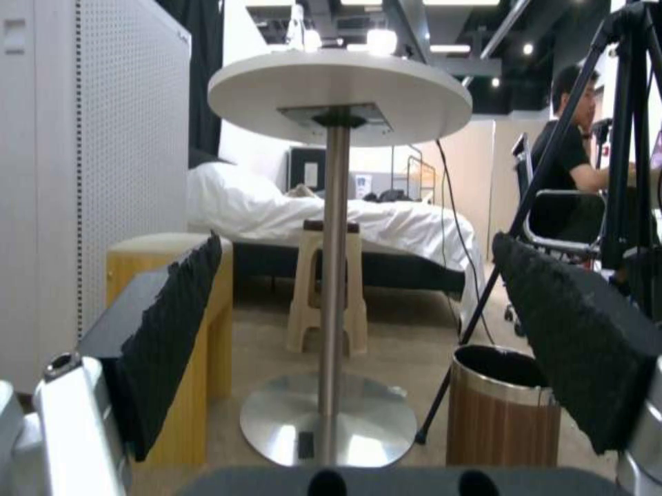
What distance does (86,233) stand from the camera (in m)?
0.997

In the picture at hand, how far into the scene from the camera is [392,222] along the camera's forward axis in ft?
7.138

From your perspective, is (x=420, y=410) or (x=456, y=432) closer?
(x=456, y=432)

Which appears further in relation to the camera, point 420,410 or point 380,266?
point 380,266

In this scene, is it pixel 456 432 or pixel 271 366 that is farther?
pixel 271 366

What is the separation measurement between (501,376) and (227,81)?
94.7 centimetres

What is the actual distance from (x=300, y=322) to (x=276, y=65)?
1.117 m

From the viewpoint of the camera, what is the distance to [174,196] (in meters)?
1.406

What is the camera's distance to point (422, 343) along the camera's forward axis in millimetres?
1856

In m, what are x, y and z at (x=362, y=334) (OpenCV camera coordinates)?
(0.154, 0.335, 1.721)

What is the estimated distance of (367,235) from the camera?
7.101 ft

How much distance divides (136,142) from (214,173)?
3.621 ft

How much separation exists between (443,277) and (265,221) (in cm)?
120.1

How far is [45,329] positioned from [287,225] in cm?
136.0

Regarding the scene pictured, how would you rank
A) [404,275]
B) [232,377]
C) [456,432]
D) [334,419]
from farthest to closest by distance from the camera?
[404,275], [232,377], [334,419], [456,432]

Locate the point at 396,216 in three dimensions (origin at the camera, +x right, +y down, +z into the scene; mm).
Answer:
(413, -150, 2172)

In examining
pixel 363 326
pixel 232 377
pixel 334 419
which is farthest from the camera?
pixel 363 326

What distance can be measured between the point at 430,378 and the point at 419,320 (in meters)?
0.797

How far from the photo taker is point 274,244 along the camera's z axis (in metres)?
2.235

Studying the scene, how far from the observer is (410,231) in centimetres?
219.6

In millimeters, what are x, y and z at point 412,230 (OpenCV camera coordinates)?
(526, -84, 2193)

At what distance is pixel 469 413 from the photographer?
79.7cm

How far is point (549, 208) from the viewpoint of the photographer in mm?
2366
